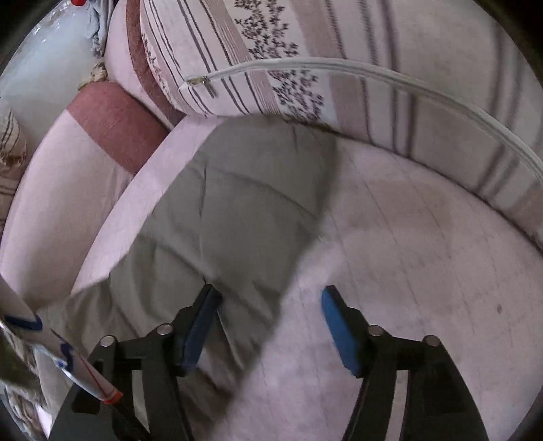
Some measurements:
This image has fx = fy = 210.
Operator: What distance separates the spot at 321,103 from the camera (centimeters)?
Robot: 15.7
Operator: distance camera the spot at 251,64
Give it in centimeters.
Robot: 15.5
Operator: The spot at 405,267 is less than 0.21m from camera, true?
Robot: yes
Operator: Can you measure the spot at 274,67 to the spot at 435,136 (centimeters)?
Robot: 14.8
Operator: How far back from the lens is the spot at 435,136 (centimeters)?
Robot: 10.5
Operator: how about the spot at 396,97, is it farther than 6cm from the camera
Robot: yes
